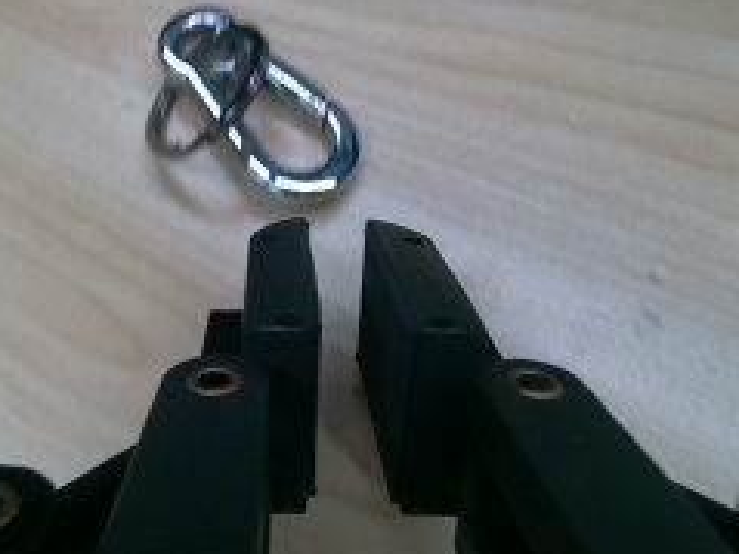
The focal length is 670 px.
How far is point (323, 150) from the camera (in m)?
0.13
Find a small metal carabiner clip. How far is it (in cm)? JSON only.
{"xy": [221, 60], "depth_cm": 13.5}
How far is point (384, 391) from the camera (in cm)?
8.4
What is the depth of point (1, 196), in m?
0.13
